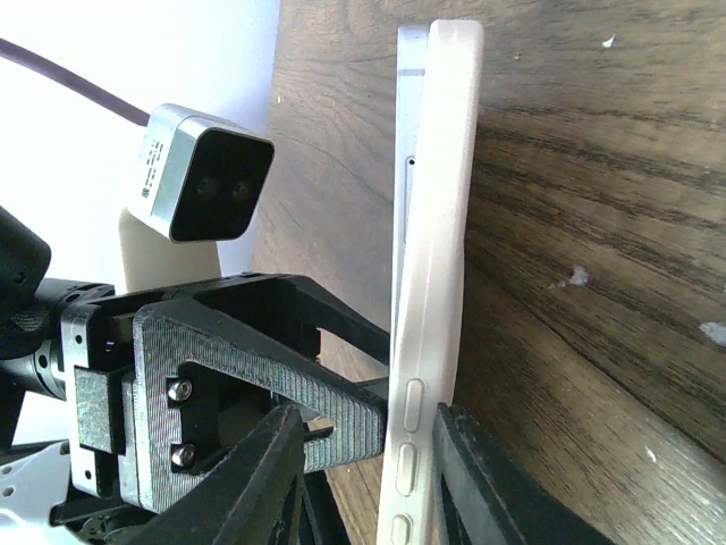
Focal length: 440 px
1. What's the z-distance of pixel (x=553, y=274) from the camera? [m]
I'd say 0.120 m.
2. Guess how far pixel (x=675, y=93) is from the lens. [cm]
9.1 cm or so.
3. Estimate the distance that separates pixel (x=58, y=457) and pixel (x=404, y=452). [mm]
Best guess: 324 mm.
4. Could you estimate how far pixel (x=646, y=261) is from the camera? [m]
Somewhere near 0.096 m.
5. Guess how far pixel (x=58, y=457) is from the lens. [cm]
31.1 cm from the camera.
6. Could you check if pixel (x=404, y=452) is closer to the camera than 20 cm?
yes
